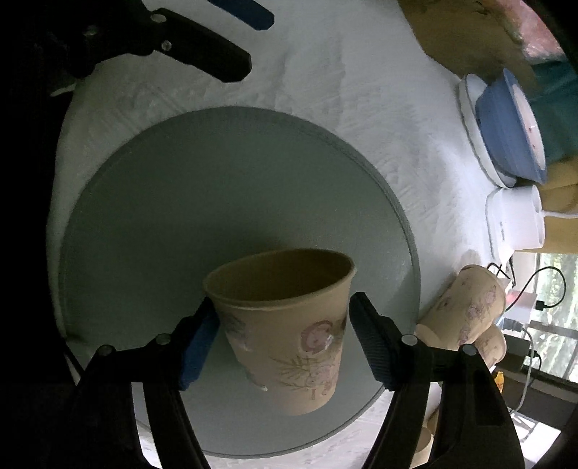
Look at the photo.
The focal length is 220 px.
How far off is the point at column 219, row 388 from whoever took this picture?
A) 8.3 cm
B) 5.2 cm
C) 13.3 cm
C) 13.3 cm
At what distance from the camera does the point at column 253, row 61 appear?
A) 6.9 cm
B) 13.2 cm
B) 13.2 cm
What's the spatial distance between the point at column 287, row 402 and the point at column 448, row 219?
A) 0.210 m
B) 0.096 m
A) 0.210 m
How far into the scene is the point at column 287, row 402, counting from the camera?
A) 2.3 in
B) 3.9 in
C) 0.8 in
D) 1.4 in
B) 3.9 in
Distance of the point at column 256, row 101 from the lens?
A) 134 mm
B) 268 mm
A) 134 mm
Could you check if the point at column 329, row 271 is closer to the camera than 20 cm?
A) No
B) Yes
B) Yes
